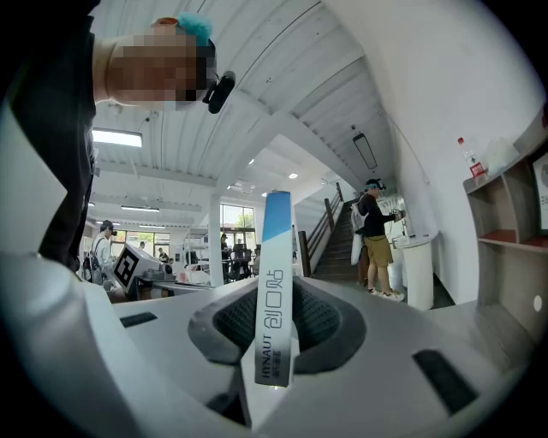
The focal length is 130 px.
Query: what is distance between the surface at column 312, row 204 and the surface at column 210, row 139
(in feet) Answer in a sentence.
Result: The segment joining the surface at column 312, row 204 and the surface at column 210, row 139 has a length of 11.7 ft.
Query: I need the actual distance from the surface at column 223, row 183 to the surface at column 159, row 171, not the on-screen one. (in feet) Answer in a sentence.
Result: The 3D distance between the surface at column 223, row 183 and the surface at column 159, row 171 comes to 4.4 ft.
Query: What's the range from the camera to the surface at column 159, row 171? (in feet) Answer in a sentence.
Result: Relative to the camera, the surface at column 159, row 171 sits at a depth of 6.4 ft.
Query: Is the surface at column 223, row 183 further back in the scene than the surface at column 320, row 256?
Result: No.
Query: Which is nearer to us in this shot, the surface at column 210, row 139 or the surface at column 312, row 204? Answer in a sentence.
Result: Of the surface at column 210, row 139 and the surface at column 312, row 204, the lower depth value goes to the surface at column 210, row 139.
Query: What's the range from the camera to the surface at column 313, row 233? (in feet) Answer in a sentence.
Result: The range from the camera to the surface at column 313, row 233 is 12.8 ft.
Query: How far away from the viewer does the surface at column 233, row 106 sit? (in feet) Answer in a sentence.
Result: The distance between the camera and the surface at column 233, row 106 comes out to 4.2 ft.
